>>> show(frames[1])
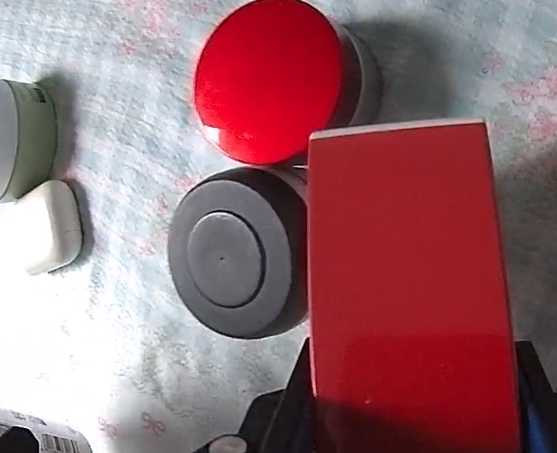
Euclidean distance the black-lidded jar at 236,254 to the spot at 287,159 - 3.4 cm
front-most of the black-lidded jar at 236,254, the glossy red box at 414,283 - the glossy red box
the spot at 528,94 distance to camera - 14.3 cm
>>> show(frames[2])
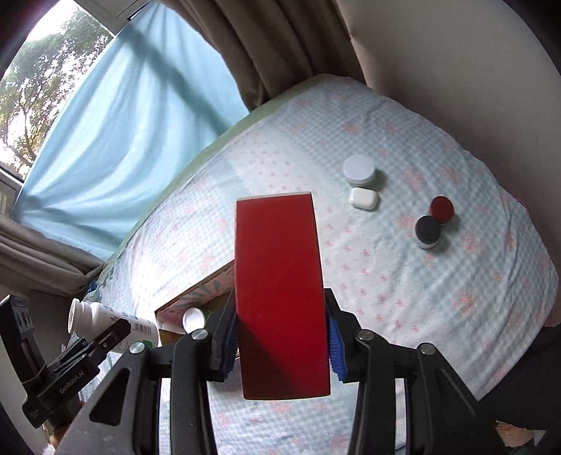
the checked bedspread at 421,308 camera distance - 32.0 cm
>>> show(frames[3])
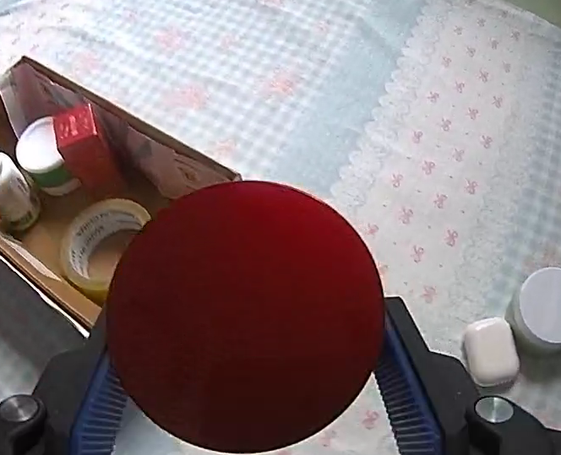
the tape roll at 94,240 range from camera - 49.1 cm
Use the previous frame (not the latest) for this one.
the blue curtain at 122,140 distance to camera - 66.6 cm
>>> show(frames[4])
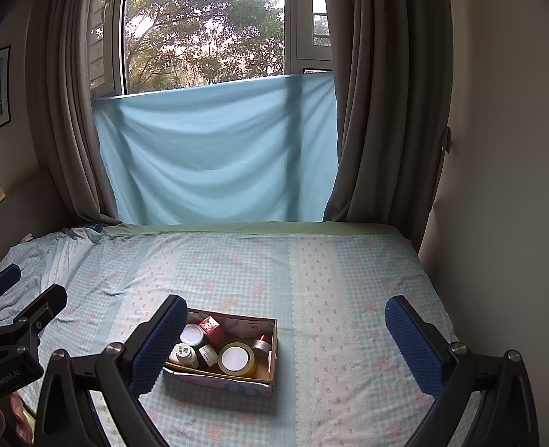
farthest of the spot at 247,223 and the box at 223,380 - the spot at 247,223
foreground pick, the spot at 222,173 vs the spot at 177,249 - the spot at 177,249
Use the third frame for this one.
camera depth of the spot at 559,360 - 40.3 cm
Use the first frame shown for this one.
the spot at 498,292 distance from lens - 8.9 cm
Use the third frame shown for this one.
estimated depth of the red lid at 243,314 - 9.6 cm
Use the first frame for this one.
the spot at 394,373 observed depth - 9.1 cm
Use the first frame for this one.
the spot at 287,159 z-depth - 15.8 cm
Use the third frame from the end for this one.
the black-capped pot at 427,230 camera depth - 32.1 cm
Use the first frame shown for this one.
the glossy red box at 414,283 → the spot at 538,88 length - 9.3 cm
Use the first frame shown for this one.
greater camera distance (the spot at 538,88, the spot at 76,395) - the spot at 76,395
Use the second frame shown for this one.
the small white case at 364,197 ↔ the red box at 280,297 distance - 38.3 cm
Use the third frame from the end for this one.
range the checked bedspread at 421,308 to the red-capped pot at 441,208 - 19.1 cm
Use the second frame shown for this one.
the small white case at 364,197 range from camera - 41.6 cm
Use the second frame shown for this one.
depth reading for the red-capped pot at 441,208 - 32.1 cm
